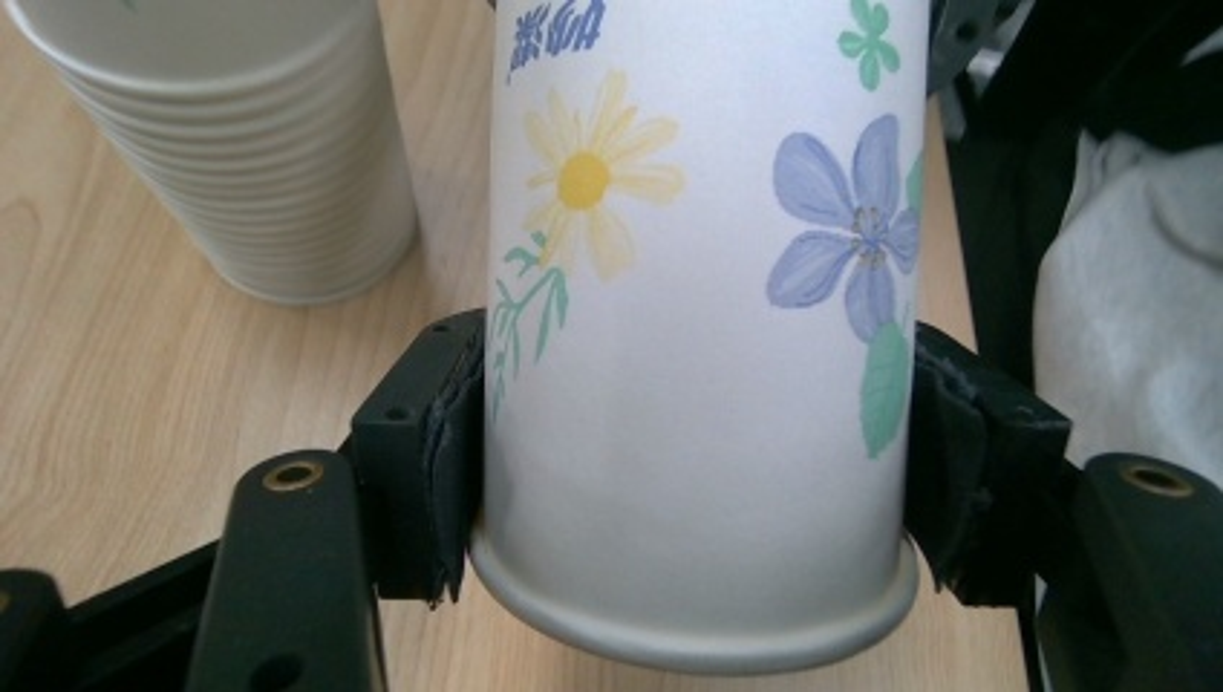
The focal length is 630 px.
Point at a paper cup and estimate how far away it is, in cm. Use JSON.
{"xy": [693, 546], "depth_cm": 6.6}
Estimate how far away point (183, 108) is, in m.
0.130
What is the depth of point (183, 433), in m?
0.188
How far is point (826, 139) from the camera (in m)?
0.063
